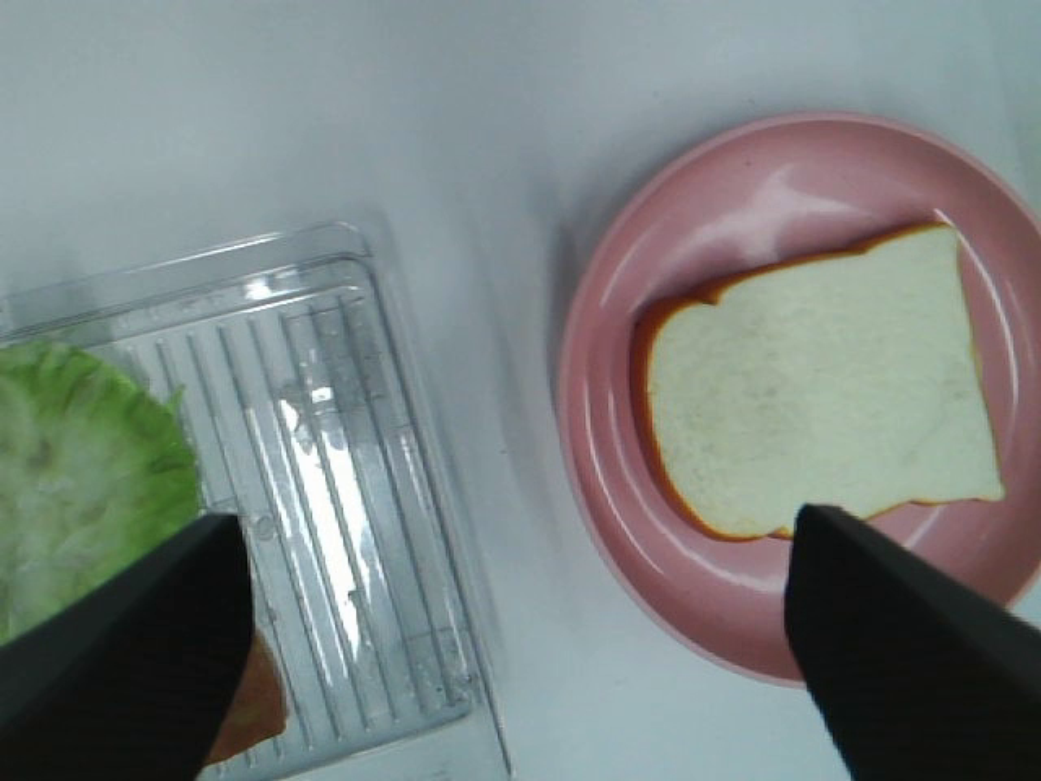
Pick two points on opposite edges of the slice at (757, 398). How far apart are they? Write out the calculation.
Real size ≈ 13.0 cm
Edges: (637, 420), (974, 360)
Size in the image = √((974 − 637)² + (420 − 360)²) = 342 px
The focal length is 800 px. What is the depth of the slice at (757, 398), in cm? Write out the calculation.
Distance = focal length × real size ÷ size in the image = 800 × 13.0 ÷ 342 = 30.4 cm
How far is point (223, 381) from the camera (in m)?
0.295
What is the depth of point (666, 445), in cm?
29.5
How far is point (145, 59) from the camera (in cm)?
28.8
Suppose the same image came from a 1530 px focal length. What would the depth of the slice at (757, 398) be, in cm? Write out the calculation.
Distance = focal length × real size ÷ size in the image = 1530 × 13.0 ÷ 342 = 58.2 cm
